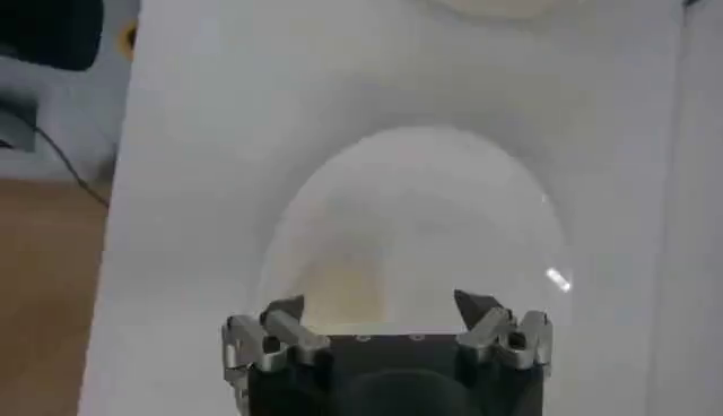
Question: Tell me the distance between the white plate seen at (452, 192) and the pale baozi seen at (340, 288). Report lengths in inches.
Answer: 6 inches

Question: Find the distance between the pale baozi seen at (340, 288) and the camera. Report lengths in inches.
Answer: 13 inches

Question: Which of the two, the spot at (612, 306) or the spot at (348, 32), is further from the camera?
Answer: The spot at (612, 306)

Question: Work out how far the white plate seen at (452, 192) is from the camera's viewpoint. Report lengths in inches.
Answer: 15 inches

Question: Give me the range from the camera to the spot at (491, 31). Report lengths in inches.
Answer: 16 inches

